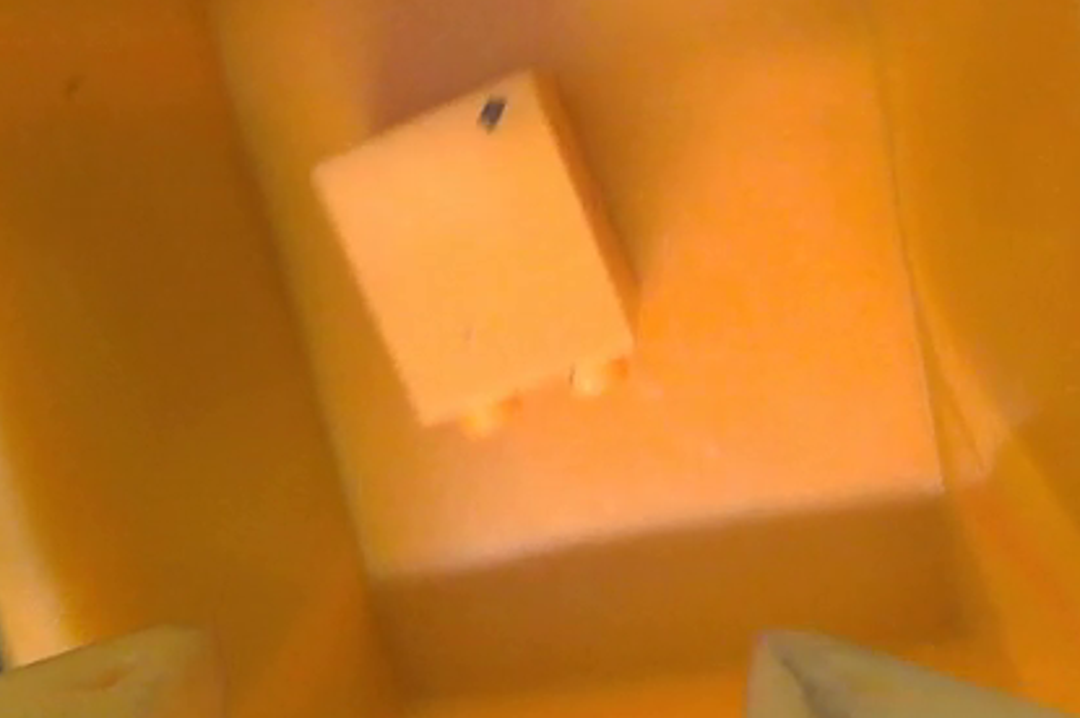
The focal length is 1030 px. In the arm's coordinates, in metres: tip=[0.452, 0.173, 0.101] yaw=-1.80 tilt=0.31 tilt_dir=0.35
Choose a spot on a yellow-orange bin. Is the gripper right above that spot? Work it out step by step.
Yellow-orange bin: at (35, 261)
Going straight down, the gripper lands at: (565, 421)
Gap right in the image ~ -0.052 m
Gap up in the image ~ 0.035 m
Image right, in the arm's axes = (cos(yaw), sin(yaw)) = (cos(-1.80), sin(-1.80)) = (-0.227, -0.974)
Image up, in the arm's axes = (-sin(yaw), cos(yaw)) = (0.974, -0.227)
Move = gap right * image right + gap up * image up = -0.052 * (-0.227, -0.974) + 0.035 * (0.974, -0.227) = (0.046, 0.043) m
New position = tip + move = (0.452, 0.173) + (0.046, 0.043) = (0.498, 0.216) m
Length of the move = sqrt(0.046**2 + 0.043**2) = 0.063 m
Lined up (within 0.02 m)? 0.063 >= 0.02, so no
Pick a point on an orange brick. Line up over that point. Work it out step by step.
Orange brick: at (477, 248)
Going straight down, the gripper lands at: (565, 421)
Gap right in the image ~ -0.010 m
Gap up in the image ~ 0.034 m
Image right, in the arm's axes = (cos(yaw), sin(yaw)) = (cos(-1.80), sin(-1.80)) = (-0.227, -0.974)
Image up, in the arm's axes = (-sin(yaw), cos(yaw)) = (0.974, -0.227)
Move = gap right * image right + gap up * image up = -0.010 * (-0.227, -0.974) + 0.034 * (0.974, -0.227) = (0.035, 0.002) m
New position = tip + move = (0.452, 0.173) + (0.035, 0.002) = (0.487, 0.175) m
Length of the move = sqrt(0.035**2 + 0.002**2) = 0.035 m
Already lined up (within 0.02 m)? 0.035 >= 0.02, so no
